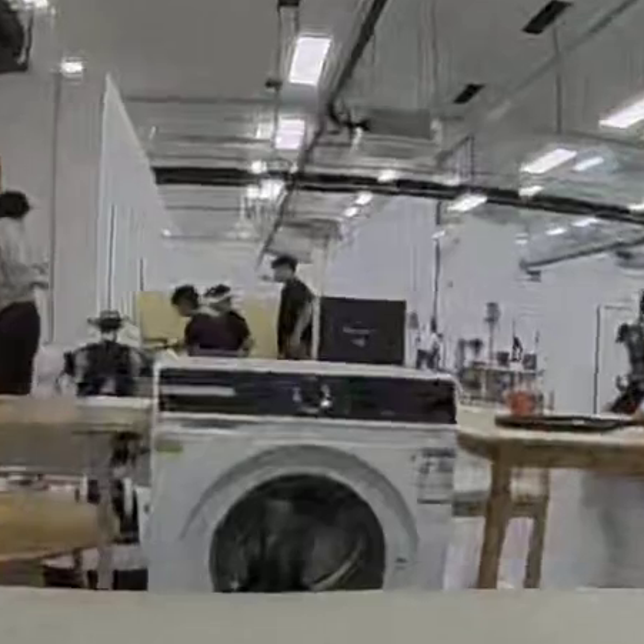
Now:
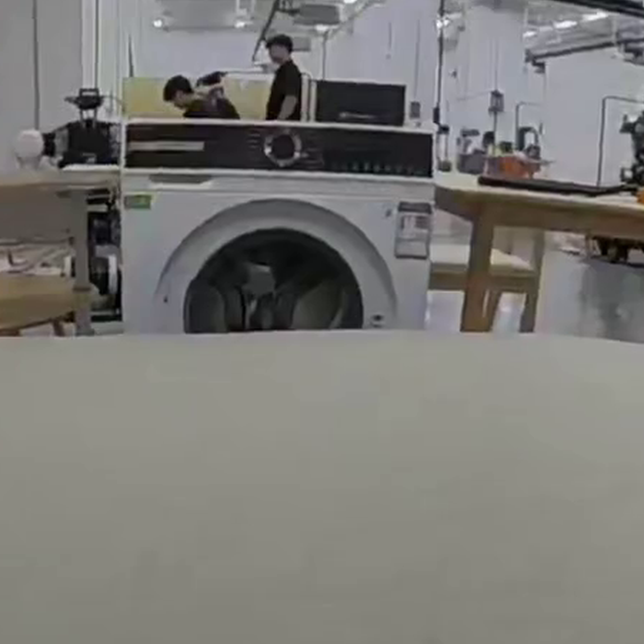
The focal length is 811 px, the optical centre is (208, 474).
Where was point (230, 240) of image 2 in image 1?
[258, 484]
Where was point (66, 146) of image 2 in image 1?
[87, 367]
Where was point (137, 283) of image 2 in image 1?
[164, 520]
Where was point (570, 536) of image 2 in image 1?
out of view
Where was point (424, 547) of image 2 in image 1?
out of view
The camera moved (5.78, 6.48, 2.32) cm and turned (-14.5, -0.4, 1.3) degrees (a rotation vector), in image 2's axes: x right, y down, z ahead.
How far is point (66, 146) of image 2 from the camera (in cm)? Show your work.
In image 1: (87, 367)
Lens distortion: too large to triangulate
Depth ≈ 269.1 cm
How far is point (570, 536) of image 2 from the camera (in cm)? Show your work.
In image 1: out of view, so can't triangulate
Depth ≈ 51.0 cm
